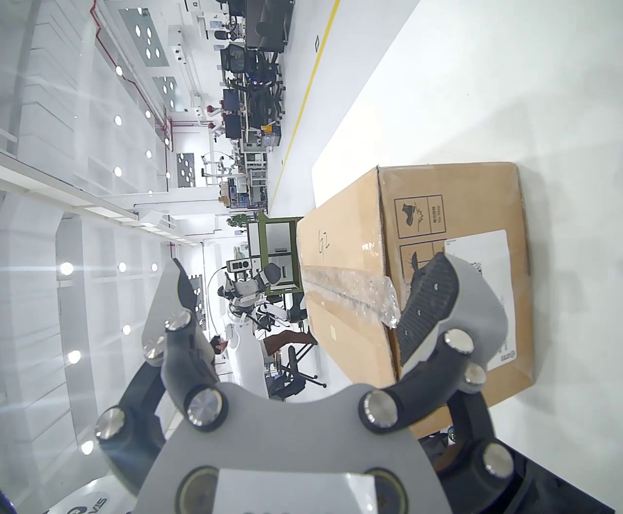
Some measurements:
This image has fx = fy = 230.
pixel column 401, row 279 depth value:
0.188 m
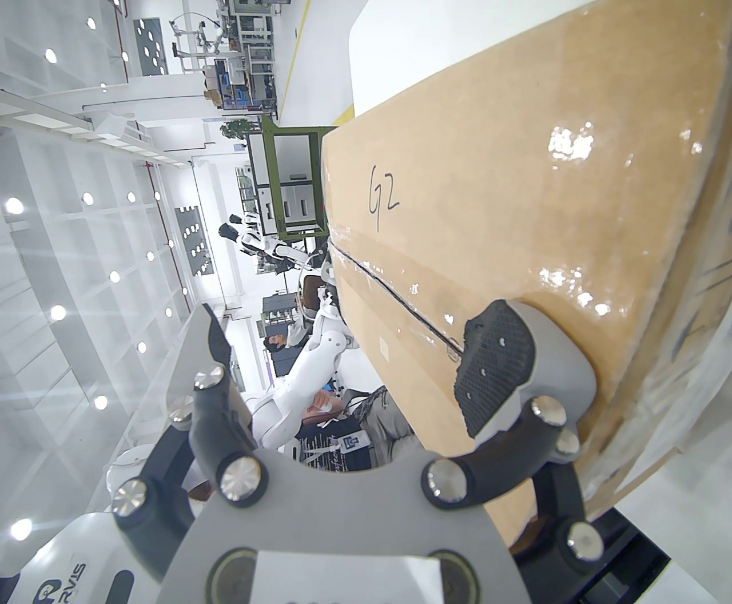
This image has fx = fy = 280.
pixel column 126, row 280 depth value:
4.953 m
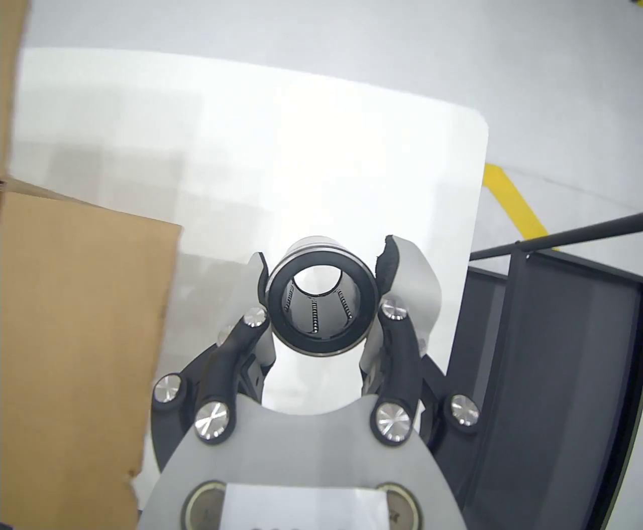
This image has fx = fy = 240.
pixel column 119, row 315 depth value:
0.134 m
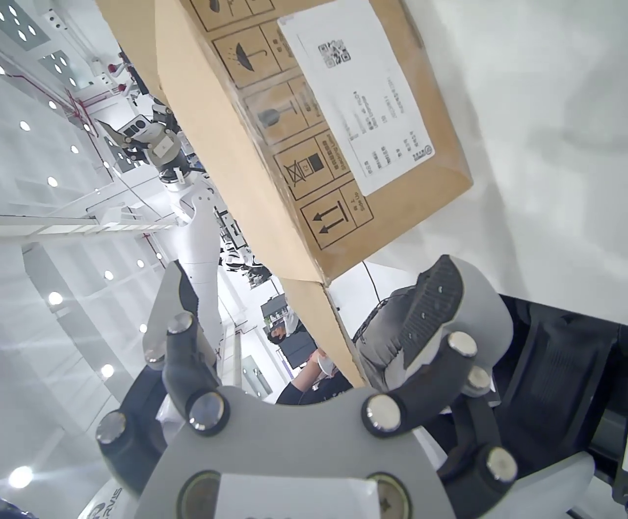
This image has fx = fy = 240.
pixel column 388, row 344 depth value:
0.886 m
